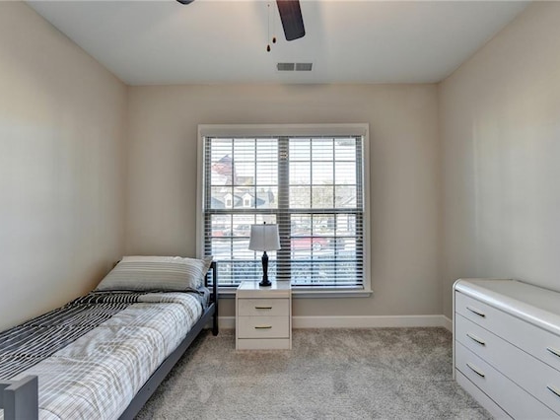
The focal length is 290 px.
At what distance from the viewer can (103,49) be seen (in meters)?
2.64

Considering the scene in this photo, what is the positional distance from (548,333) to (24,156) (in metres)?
3.30

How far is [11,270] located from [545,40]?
389cm

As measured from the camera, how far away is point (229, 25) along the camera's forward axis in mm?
2293

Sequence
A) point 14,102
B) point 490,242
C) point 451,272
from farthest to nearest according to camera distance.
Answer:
point 451,272 > point 490,242 > point 14,102

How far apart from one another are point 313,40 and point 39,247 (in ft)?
8.84

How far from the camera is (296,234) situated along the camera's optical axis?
10.6 ft

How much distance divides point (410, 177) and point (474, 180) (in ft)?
2.19

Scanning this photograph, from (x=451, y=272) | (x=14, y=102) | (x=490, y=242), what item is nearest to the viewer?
(x=14, y=102)

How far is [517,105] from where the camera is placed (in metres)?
2.14

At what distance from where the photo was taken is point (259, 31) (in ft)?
7.69

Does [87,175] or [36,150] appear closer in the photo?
[36,150]

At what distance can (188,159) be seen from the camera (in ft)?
10.8

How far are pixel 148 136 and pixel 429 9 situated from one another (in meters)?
2.92

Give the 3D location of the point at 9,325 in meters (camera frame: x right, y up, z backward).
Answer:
(-1.79, -0.77, -1.97)

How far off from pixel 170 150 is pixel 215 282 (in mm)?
1564

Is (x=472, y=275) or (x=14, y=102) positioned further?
(x=472, y=275)

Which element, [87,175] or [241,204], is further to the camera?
[241,204]

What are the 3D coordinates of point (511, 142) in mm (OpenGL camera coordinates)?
(1810, 528, -2207)

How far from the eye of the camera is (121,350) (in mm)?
1538

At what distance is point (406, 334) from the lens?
9.67 feet

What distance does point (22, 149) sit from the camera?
2030mm

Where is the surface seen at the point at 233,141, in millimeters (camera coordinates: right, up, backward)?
(-520, 768, -3250)
